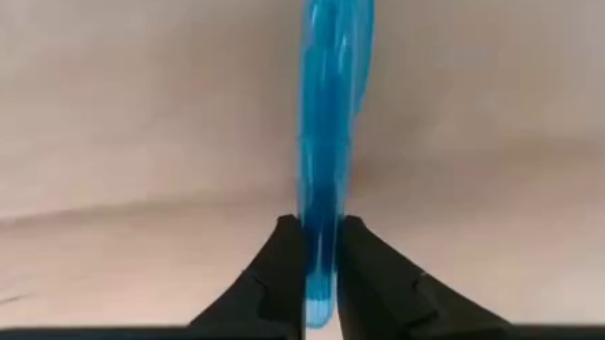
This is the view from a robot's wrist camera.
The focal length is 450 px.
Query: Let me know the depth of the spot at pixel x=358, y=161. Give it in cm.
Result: 11 centimetres
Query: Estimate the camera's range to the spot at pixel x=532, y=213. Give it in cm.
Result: 12 centimetres
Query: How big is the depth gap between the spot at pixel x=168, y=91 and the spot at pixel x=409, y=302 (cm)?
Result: 4 centimetres
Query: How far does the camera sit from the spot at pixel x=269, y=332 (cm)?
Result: 4 centimetres
